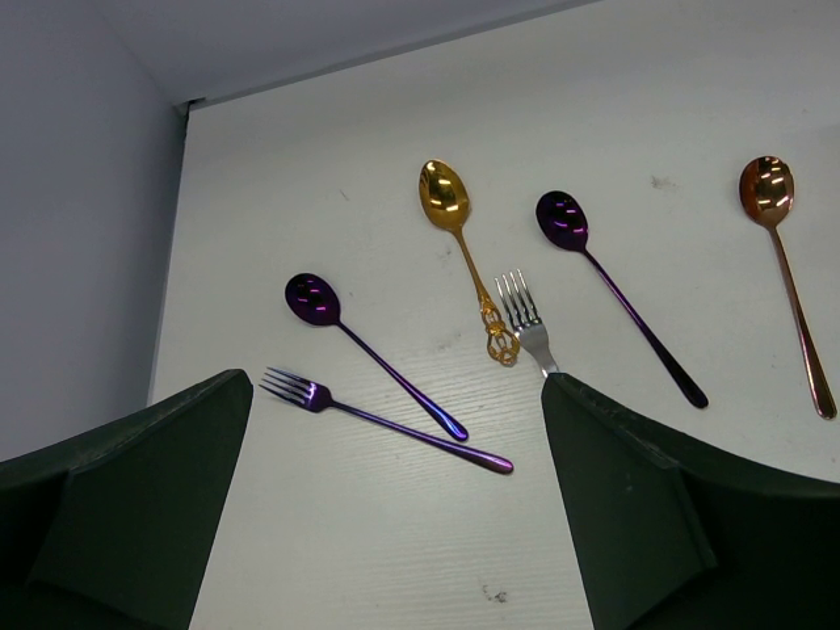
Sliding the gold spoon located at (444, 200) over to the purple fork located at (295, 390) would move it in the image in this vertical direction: down.
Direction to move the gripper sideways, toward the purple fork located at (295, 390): left.
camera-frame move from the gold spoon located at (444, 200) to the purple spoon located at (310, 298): 11.7 cm to the left, 8.8 cm down and 1.1 cm back
